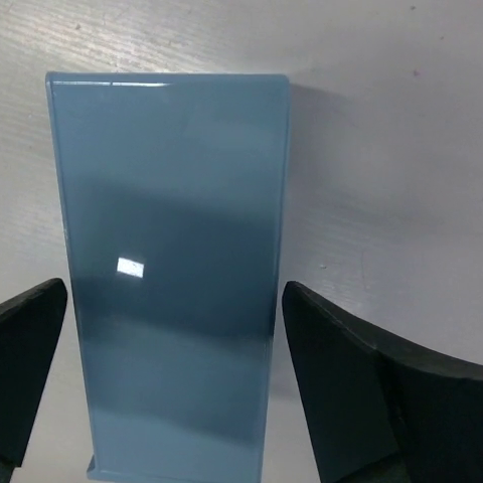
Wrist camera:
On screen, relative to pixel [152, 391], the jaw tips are higher.
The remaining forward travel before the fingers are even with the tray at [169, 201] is 0.4 in.
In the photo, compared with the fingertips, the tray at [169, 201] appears higher.
